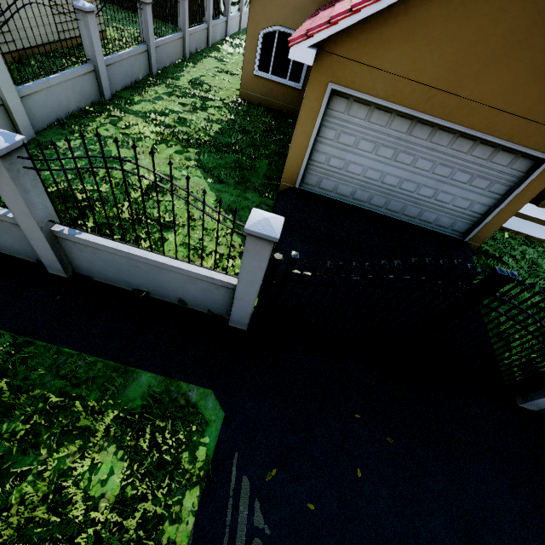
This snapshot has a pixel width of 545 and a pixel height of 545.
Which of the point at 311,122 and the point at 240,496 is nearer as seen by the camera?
the point at 240,496

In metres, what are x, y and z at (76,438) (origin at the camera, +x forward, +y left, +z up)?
(3.62, 2.61, -2.20)

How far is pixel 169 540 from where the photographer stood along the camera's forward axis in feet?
10.6

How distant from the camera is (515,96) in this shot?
5.31 m

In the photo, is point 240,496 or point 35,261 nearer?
point 240,496

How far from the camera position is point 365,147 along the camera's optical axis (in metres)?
6.63

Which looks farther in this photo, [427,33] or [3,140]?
[427,33]

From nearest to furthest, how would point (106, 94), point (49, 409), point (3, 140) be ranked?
point (3, 140)
point (49, 409)
point (106, 94)

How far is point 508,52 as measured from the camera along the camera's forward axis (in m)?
4.89

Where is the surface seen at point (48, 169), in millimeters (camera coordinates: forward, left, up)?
(3428, 2823, 1291)

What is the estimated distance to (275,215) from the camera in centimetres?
346

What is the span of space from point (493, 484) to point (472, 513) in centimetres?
67

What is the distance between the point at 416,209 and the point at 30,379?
29.3 feet

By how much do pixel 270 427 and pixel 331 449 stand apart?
1.00m

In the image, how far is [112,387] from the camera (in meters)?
4.01

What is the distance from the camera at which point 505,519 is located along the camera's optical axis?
13.5 feet

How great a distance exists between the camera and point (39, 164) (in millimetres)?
6547

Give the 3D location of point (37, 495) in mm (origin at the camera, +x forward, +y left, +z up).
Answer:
(3207, 2771, -2621)

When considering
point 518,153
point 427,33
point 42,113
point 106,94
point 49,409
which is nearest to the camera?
point 49,409

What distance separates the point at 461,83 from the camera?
533 centimetres

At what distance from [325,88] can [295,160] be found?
1.72 metres

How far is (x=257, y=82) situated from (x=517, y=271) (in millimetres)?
11424

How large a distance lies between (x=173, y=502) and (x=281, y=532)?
1.43 metres
